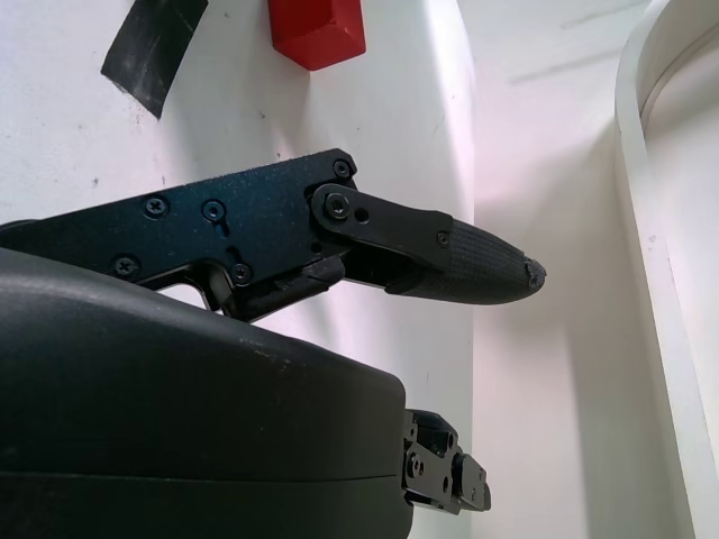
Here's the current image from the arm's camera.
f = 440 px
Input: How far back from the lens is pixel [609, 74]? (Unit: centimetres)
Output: 86.9 centimetres
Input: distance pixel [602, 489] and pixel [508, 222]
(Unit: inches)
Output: 18.9 inches
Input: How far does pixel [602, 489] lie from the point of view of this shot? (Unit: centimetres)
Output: 67.6 centimetres
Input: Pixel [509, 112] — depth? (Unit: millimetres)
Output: 940 millimetres
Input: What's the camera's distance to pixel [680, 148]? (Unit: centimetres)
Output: 73.6 centimetres
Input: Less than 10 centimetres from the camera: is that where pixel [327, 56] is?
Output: No
